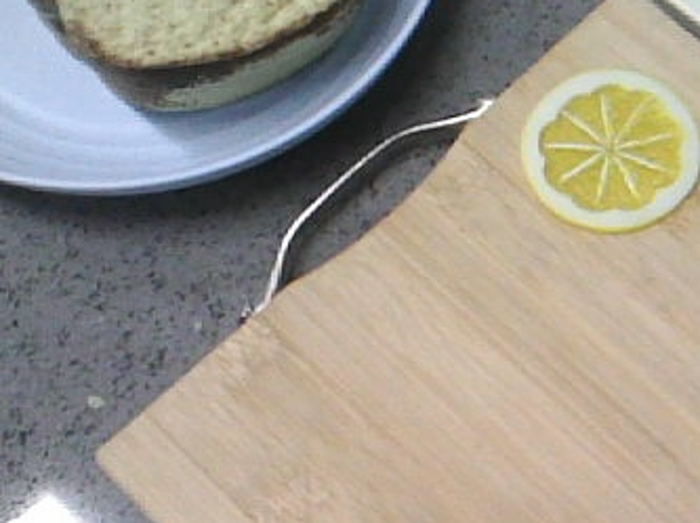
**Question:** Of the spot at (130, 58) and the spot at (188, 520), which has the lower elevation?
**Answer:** The one that's lower is the spot at (188, 520).

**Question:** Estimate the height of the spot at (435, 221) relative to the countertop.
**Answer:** Measured up from the countertop, the spot at (435, 221) is at 0.017m.

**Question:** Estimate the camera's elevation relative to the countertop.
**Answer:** The lens's height over the countertop is 0.313m.

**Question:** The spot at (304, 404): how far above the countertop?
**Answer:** Measured up from the countertop, the spot at (304, 404) is at 0.017m.

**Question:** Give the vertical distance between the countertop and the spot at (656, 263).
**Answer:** The spot at (656, 263) is 0.016m above the countertop.

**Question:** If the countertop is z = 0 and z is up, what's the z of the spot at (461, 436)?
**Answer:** The spot at (461, 436) is 0.016m above the countertop.

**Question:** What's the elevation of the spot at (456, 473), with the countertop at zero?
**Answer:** The spot at (456, 473) is 0.016m above the countertop.

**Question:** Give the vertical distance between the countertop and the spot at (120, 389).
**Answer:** The spot at (120, 389) is 0.000m above the countertop.

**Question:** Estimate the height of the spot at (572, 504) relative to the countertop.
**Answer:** Measured up from the countertop, the spot at (572, 504) is at 0.016m.

